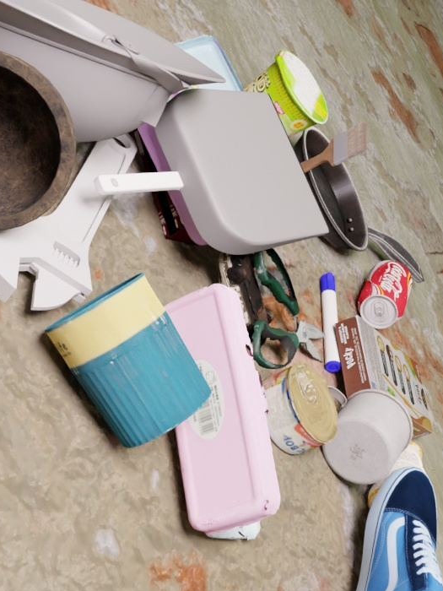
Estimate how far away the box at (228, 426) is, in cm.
66.0
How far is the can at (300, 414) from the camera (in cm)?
78.1
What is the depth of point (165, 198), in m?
0.769
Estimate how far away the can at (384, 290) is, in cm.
107.2
